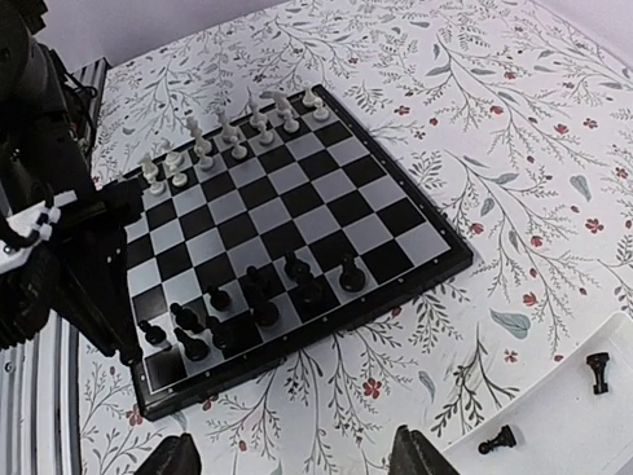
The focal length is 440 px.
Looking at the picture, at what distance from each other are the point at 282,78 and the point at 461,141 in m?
0.254

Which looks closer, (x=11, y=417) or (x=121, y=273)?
(x=121, y=273)

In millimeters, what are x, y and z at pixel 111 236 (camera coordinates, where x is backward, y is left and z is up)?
(-251, 125, 0)

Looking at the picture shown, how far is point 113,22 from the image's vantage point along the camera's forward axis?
2.268ft

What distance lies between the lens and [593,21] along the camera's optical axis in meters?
0.502

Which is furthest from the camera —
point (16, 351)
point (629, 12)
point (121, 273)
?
point (629, 12)

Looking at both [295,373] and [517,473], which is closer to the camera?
[517,473]

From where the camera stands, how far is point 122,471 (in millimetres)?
282

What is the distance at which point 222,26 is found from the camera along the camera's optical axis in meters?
0.694

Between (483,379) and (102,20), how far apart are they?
817 millimetres

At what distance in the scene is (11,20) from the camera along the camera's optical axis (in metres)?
0.142

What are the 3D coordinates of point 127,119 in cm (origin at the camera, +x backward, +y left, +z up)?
(-56.7, 26.5, 16.6)

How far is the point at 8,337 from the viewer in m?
0.151

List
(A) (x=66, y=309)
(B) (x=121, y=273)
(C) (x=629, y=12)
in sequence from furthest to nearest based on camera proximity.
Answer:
(C) (x=629, y=12) → (B) (x=121, y=273) → (A) (x=66, y=309)

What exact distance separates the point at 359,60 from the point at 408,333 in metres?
0.374

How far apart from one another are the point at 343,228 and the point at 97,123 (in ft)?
1.443

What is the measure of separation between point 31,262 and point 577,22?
2.354ft

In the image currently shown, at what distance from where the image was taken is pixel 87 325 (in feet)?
0.786

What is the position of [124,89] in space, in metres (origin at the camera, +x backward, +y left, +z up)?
(-0.626, 0.301, 0.234)

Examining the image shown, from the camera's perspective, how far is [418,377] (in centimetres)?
29.4

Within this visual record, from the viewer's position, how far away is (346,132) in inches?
17.10

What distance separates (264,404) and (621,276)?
300 millimetres
